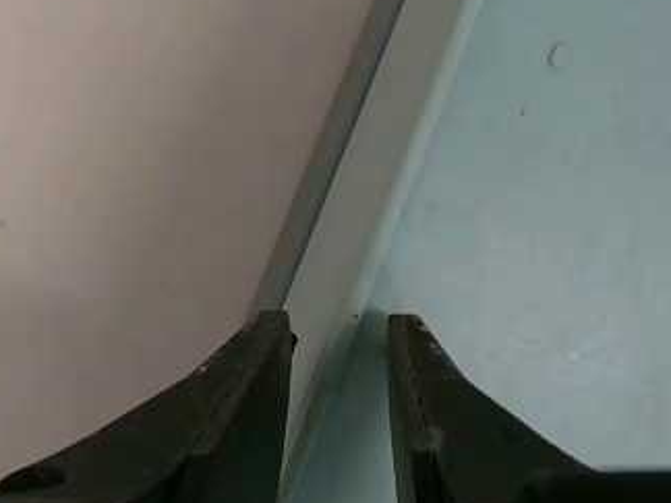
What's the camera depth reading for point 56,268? Looks like 30.1 cm.
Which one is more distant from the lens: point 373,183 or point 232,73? Point 232,73, by depth.
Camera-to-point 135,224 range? It's about 30.6 cm away.
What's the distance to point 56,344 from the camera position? The camera is 30.0 cm from point 56,344.
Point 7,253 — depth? 29.8 cm or so.
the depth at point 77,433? Estimated at 30.1 cm.
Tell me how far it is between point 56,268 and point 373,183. They're about 16.6 cm apart.
